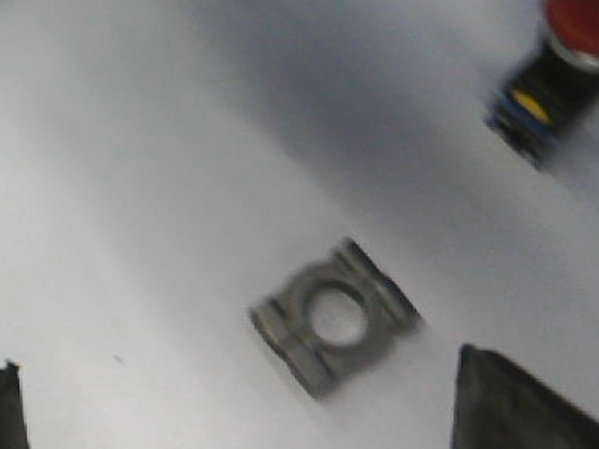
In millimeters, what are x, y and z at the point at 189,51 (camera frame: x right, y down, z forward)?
(-51, -81, 341)

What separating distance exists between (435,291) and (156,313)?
111 millimetres

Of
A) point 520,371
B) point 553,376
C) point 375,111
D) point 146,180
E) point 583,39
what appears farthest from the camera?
point 375,111

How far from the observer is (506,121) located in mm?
318

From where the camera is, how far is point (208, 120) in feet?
1.071

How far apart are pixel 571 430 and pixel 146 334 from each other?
21.5 centimetres

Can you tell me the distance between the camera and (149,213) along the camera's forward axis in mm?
306

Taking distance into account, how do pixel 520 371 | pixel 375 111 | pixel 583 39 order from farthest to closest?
1. pixel 375 111
2. pixel 583 39
3. pixel 520 371

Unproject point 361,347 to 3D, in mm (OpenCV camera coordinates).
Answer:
(23, 46, 280)

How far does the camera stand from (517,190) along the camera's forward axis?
1.052 ft

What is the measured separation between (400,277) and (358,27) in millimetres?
125

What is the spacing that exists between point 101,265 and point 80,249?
1.2cm

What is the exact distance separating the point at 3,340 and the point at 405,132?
189 mm

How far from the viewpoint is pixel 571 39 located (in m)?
0.265

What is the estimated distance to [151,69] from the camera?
0.336m

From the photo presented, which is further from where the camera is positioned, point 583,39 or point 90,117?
point 90,117

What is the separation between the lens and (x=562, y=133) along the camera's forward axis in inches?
11.91

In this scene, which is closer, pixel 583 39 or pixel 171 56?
pixel 583 39

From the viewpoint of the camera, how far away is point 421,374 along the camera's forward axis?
28.6 centimetres

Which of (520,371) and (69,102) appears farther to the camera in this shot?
(69,102)

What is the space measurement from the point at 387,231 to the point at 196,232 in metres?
0.079

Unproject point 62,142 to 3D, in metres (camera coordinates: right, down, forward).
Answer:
(-0.105, -0.036, 0.317)

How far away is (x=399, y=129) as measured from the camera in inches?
13.00
